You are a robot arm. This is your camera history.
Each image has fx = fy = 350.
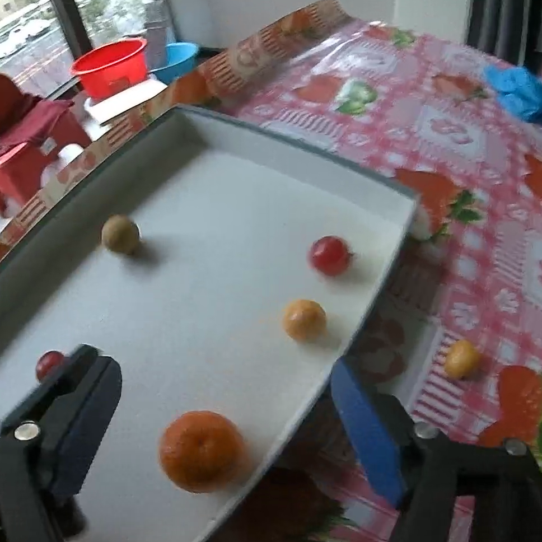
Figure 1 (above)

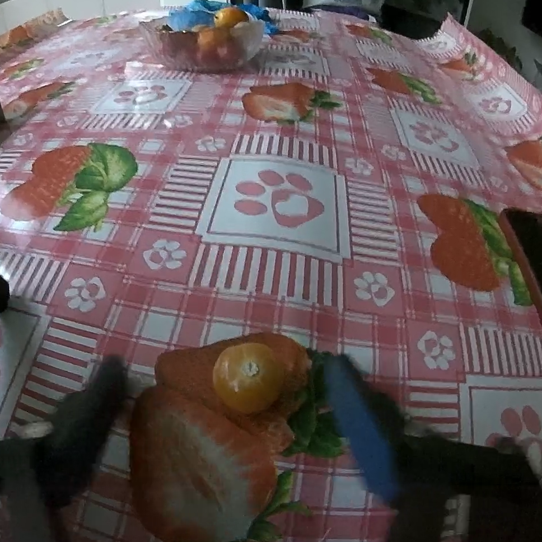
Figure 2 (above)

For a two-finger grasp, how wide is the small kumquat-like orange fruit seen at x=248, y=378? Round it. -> Approximately 2 centimetres.
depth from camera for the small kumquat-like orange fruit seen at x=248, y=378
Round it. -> Approximately 9 centimetres.
